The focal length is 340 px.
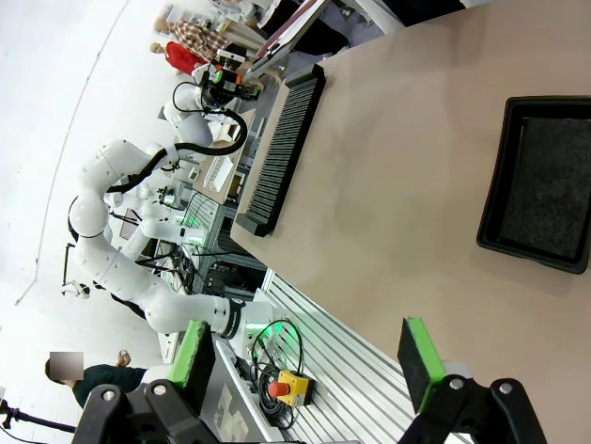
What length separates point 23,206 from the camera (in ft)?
12.74

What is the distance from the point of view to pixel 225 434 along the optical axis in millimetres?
991

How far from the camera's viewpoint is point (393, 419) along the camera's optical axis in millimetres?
561

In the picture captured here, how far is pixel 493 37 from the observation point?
405 millimetres

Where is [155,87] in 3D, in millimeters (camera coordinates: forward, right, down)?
(4430, -2060, -1984)

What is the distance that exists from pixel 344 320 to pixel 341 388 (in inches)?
10.75

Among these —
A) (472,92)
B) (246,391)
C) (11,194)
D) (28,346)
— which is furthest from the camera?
(11,194)

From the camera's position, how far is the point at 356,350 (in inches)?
28.10

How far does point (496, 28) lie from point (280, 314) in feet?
3.02

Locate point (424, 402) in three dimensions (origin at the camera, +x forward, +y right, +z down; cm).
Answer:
(10.3, 4.6, 6.4)

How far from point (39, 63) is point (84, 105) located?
1008 mm

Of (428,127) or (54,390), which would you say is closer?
(428,127)

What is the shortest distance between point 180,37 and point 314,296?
3.98 meters

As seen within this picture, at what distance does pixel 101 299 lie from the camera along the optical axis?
14.863ft

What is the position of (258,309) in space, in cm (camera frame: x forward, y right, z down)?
(102.9, -11.5, 27.1)

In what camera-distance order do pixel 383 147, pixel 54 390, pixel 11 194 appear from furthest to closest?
pixel 11 194, pixel 54 390, pixel 383 147

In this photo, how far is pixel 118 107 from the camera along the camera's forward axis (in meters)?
4.26

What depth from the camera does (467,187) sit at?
40.8 cm

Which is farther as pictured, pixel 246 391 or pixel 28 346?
pixel 28 346

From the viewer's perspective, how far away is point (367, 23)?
2488 millimetres

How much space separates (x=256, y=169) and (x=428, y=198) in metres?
0.73

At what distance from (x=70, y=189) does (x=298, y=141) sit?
4790 mm
